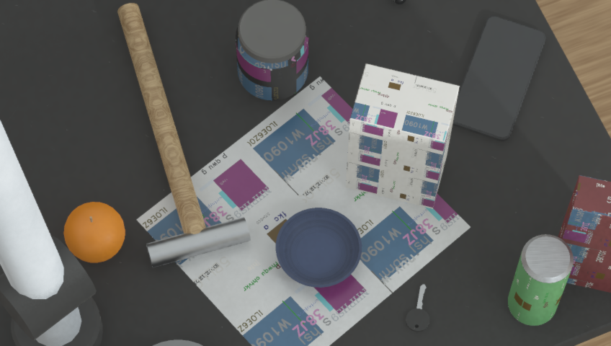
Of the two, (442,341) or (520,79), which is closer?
(442,341)

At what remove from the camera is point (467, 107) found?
204.3cm

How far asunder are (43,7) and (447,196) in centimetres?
52.0

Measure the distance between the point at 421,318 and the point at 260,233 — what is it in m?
0.201

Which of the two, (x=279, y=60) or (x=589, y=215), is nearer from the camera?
(x=589, y=215)

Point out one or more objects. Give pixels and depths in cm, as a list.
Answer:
- jar (272, 50): 196.6 cm
- phone (498, 78): 205.9 cm

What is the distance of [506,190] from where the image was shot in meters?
2.009

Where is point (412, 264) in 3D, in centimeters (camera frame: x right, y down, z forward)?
(11.7, 9.9, 197.1)

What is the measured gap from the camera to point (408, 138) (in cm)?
185.7

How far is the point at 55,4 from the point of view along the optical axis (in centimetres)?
210.5

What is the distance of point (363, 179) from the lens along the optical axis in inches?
77.86

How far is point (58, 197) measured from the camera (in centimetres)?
200.2

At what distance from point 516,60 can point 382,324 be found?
0.354m

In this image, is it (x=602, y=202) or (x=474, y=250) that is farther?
(x=474, y=250)

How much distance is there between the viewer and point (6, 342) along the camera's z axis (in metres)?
1.930

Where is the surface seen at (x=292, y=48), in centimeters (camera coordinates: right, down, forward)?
(-1.4, -13.5, 196.7)

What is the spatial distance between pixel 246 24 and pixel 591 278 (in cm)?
46.4

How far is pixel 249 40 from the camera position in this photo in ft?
6.467
